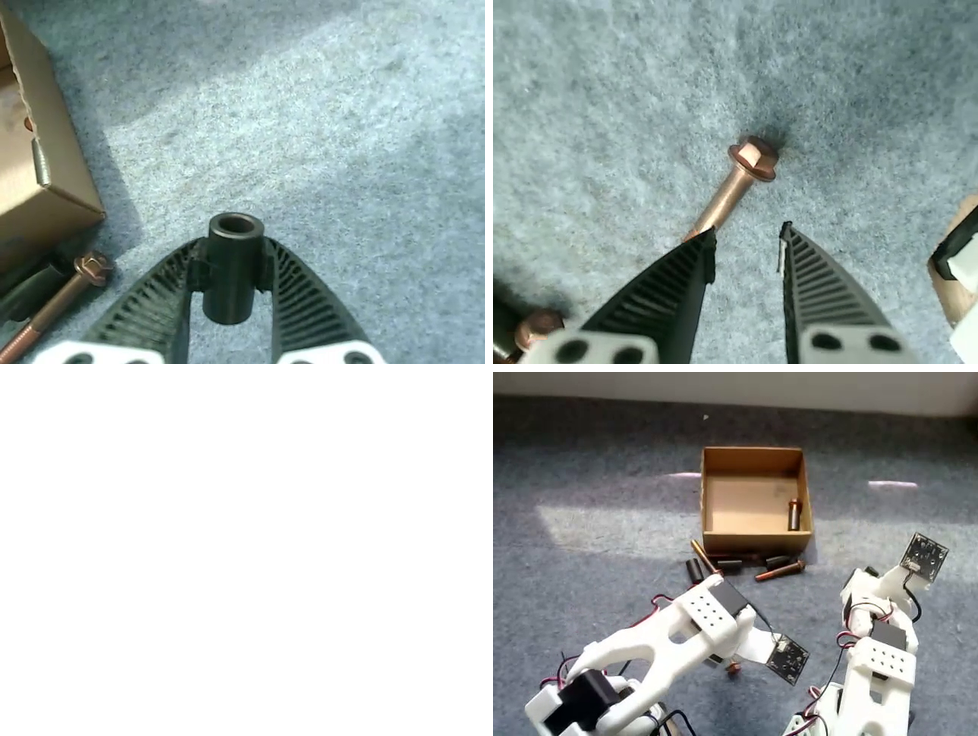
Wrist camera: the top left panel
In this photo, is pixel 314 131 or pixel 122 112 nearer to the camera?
pixel 314 131

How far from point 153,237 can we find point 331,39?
0.538 feet

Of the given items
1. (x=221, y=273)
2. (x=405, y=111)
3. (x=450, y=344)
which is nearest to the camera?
(x=221, y=273)

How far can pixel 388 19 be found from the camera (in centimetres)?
21.9

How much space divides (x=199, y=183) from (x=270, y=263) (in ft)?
0.324

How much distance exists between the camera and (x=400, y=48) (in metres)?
0.210

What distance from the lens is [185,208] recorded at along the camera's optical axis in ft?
0.637

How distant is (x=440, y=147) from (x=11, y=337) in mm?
254

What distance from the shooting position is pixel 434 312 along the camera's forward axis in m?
0.160

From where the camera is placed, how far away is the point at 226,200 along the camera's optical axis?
19.3 cm

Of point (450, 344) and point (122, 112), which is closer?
point (450, 344)

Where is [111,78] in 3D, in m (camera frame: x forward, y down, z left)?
(0.234, -0.071, 0.096)

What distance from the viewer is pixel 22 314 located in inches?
6.93

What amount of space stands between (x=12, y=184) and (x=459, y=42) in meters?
0.288

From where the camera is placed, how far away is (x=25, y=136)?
226mm

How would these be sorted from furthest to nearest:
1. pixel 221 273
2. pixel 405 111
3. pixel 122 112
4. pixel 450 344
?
pixel 122 112 → pixel 405 111 → pixel 450 344 → pixel 221 273

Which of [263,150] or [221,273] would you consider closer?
[221,273]

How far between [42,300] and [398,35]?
0.255 meters

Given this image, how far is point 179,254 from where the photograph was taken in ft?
0.358

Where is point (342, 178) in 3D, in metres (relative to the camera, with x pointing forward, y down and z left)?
(0.188, -0.002, -0.050)

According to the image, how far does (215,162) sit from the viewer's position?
0.202 meters

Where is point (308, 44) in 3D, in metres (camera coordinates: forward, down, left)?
(0.221, -0.089, -0.036)
